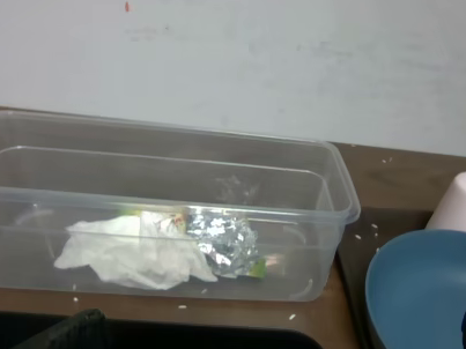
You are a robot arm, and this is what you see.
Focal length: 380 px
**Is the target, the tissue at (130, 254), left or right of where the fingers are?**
left

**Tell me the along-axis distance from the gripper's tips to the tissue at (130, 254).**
15.4 cm

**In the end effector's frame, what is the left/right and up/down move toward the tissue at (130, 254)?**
11.4 cm to the left, 8.6 cm down

